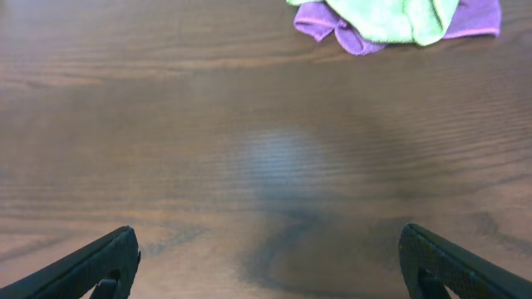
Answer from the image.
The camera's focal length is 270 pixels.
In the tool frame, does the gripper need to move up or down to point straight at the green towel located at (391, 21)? Move the gripper up.
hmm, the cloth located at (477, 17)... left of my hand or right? Should be right.
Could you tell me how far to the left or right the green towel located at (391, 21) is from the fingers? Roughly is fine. About 5 in to the right, I think.
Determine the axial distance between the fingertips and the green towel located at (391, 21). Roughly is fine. About 9 in.
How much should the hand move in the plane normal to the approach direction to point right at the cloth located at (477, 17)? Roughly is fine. Go 9 in to the right and 3 in up.
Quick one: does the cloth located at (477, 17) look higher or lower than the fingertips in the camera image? In the camera image, the cloth located at (477, 17) appears higher than the fingertips.
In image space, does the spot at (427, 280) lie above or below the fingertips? The spot at (427, 280) appears below the fingertips in the picture.
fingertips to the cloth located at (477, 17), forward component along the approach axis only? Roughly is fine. 10 in.
